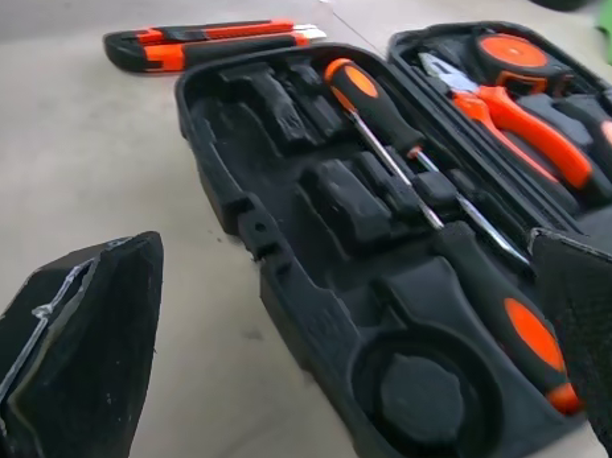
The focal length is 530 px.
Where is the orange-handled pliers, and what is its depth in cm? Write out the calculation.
Position in the image: (489, 106)
Opposite edges: (425, 53), (587, 184)
Size in the image = sqrt((587 - 425)^2 + (184 - 53)^2) = 208 px
True size: about 12.9 cm
Depth = focal length * true size / size in the image = 530 * 12.9 / 208 = 32.9 cm
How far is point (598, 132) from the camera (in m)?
0.313
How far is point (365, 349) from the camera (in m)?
0.207
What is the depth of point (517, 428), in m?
0.191
